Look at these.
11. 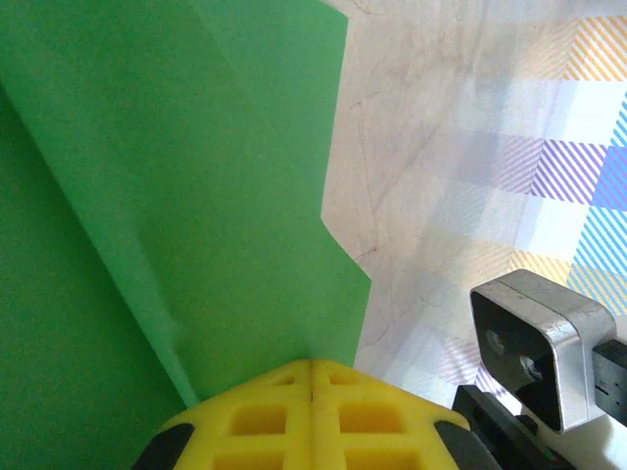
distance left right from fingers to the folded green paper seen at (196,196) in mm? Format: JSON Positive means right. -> {"right_mm": -22}
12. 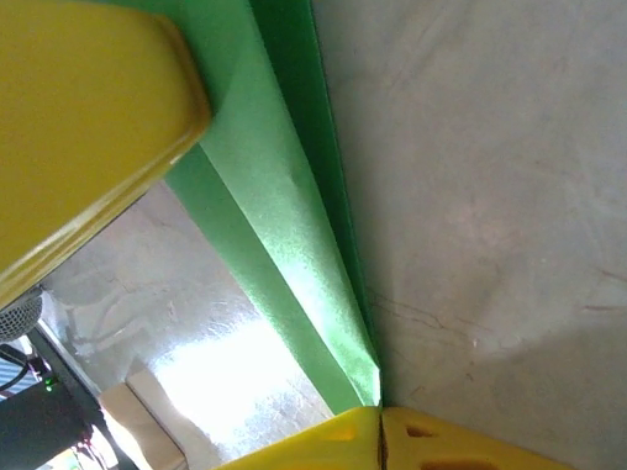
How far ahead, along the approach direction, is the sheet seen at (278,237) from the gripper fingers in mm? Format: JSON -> {"answer_mm": 6}
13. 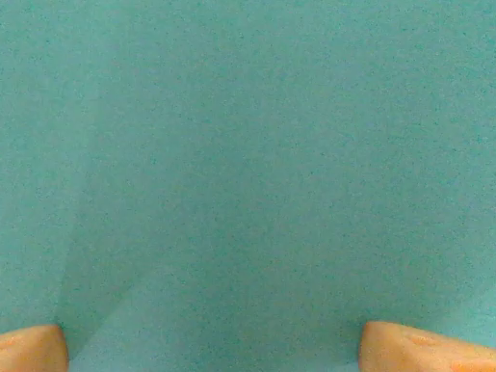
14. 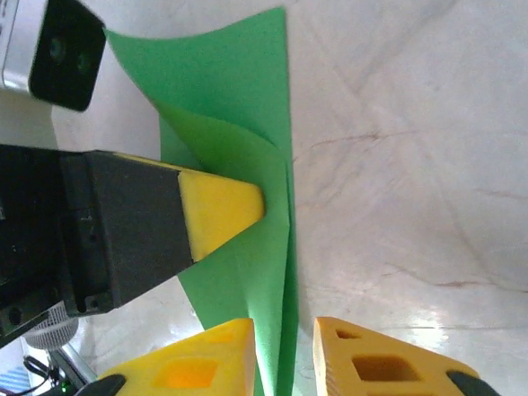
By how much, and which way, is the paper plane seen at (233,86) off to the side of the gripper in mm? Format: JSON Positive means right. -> {"right_mm": -22}
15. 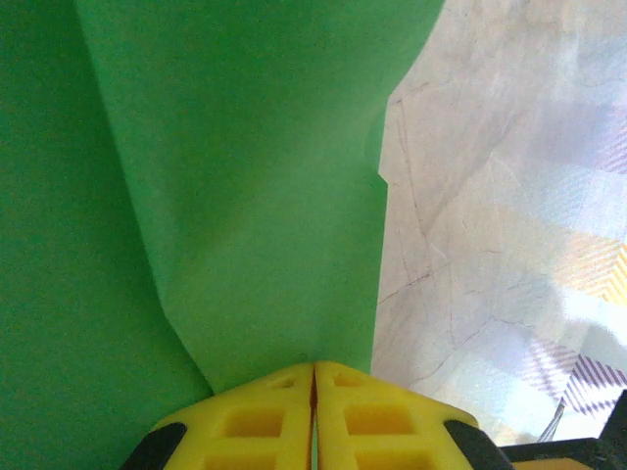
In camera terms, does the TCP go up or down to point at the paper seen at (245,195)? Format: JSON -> {"answer": "up"}
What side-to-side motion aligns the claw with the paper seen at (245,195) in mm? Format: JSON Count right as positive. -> {"right_mm": -11}
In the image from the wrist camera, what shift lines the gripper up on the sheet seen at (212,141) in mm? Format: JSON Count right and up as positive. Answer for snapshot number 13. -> {"right_mm": 0, "up_mm": 50}
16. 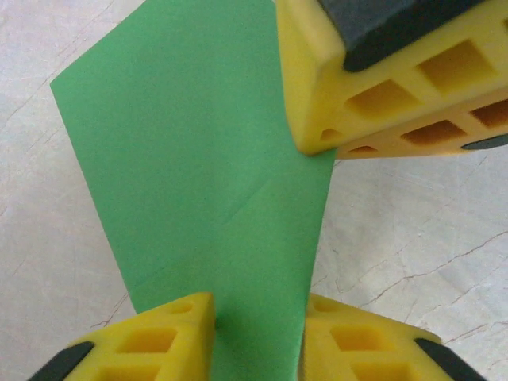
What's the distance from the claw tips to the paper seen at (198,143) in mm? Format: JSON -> {"answer_mm": 58}
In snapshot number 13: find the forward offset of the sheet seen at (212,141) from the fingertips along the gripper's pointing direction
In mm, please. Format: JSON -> {"answer_mm": 5}
